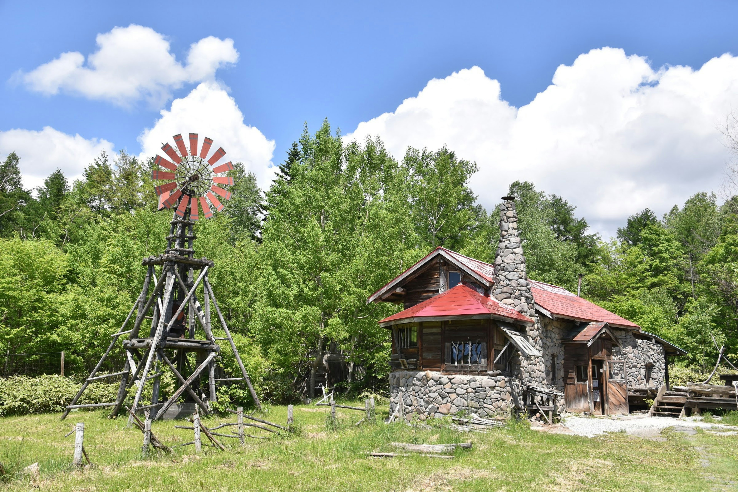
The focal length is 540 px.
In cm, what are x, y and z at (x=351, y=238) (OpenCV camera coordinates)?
(-97, -41, 2941)

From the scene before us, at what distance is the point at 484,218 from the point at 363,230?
29.4m

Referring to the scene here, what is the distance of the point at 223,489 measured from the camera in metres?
9.60

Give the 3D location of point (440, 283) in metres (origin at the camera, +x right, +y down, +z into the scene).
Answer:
(3.16, 1.66, 23.72)

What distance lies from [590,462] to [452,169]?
1316 inches

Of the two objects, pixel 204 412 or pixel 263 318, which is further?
pixel 263 318

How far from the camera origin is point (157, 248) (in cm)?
2930

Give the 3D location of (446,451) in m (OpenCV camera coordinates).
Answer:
(1.87, 4.93, 12.86)

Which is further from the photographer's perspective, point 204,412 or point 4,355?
point 4,355

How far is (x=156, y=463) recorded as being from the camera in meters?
11.8

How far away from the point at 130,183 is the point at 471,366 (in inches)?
1488

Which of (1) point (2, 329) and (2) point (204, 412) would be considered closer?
(2) point (204, 412)

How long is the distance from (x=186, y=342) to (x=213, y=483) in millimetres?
11122

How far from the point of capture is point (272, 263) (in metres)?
29.2

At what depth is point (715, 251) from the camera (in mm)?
43812

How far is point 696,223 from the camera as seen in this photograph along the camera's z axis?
189 feet

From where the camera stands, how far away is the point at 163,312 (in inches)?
776

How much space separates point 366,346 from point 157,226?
13.5m

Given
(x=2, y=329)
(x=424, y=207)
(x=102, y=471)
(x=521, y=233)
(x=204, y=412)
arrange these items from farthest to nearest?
(x=521, y=233) → (x=424, y=207) → (x=2, y=329) → (x=204, y=412) → (x=102, y=471)

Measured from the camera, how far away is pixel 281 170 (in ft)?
157

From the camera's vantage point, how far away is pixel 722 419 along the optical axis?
67.3 feet

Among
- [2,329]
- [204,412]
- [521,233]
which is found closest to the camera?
[204,412]

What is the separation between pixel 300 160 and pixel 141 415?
29.7 meters
